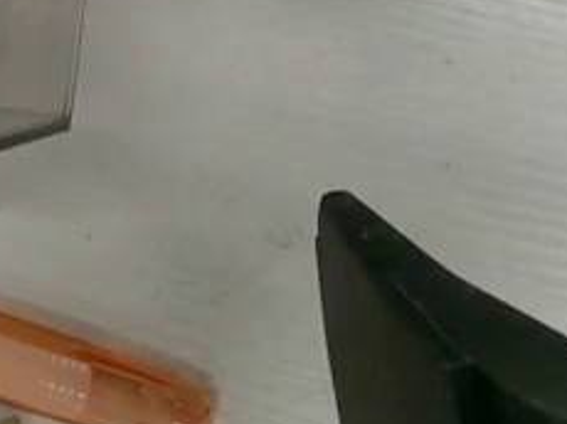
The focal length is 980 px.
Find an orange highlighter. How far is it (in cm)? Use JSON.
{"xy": [25, 366], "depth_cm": 29.9}
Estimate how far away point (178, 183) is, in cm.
29.6
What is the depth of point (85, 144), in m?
0.304
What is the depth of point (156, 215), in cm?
29.8
